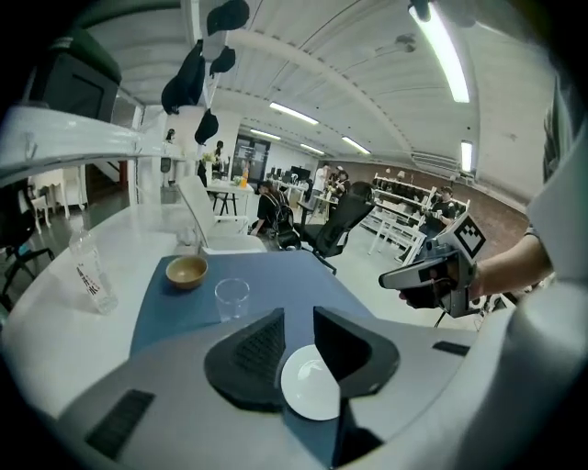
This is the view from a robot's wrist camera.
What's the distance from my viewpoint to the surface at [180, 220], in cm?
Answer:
It's roughly 70.9 cm from the lens.
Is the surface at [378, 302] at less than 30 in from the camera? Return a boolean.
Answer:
false
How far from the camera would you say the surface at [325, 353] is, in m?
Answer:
0.084 m or so.
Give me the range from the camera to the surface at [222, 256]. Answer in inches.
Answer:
Looks like 19.0 in.
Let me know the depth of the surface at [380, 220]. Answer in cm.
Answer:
Looks like 401.9 cm.
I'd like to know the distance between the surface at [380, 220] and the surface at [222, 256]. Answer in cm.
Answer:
About 467.7 cm apart.
